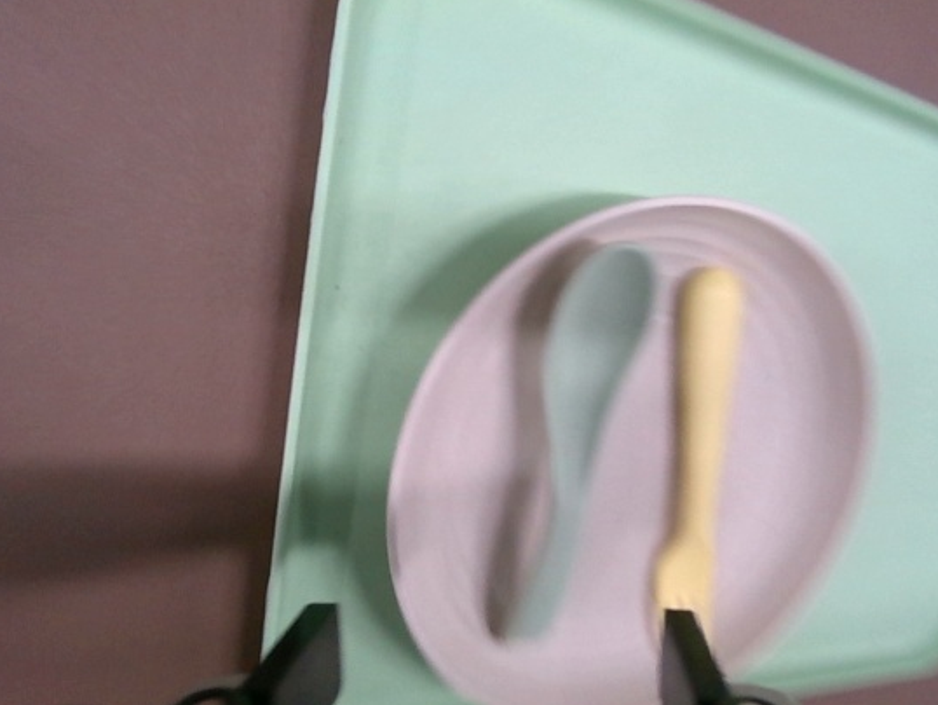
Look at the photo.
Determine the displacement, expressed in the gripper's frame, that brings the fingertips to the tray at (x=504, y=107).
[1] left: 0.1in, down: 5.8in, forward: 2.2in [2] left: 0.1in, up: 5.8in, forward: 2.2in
2
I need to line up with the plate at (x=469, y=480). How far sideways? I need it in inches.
left: 0.5in
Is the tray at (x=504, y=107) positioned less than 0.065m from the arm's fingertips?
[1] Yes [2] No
2
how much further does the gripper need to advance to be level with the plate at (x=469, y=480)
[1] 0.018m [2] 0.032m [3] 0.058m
3
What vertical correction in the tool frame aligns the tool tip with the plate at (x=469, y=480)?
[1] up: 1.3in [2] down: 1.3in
1
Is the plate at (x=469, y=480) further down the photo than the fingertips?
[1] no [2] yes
1
